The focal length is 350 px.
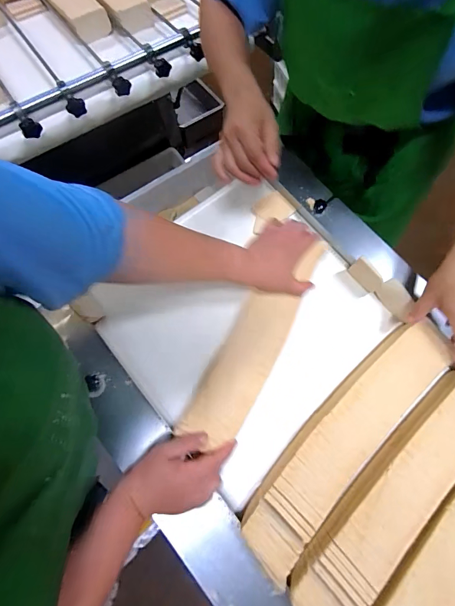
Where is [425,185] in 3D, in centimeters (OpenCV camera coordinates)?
(39.2, -23.5, 63.5)

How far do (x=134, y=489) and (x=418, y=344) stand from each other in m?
0.433

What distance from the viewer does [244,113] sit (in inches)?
15.93

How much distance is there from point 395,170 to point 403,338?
0.294 meters

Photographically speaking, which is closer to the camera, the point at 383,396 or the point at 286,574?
the point at 286,574

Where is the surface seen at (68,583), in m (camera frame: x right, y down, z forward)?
(-0.145, 0.256, 0.377)

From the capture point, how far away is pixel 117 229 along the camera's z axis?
360 millimetres

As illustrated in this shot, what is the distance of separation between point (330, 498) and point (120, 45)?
34.92 inches

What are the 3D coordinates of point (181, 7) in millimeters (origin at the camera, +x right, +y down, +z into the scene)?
(-101, -650, 693)

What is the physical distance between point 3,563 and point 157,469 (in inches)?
7.70

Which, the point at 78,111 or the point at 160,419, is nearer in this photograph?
the point at 160,419

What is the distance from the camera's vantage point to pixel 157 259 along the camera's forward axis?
0.419 meters

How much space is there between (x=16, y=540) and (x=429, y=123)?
2.104 ft

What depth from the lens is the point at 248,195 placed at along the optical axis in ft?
2.022

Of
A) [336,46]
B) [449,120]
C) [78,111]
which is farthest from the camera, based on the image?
[78,111]

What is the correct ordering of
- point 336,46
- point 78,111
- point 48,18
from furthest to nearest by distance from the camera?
point 48,18 → point 78,111 → point 336,46

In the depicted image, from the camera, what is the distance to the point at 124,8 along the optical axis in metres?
0.660

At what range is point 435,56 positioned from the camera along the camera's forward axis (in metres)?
0.343

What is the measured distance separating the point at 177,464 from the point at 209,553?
155 mm

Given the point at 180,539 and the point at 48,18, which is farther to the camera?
the point at 48,18

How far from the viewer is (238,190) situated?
62.0 cm

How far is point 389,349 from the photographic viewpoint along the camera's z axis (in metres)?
0.527

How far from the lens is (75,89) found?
63.6cm
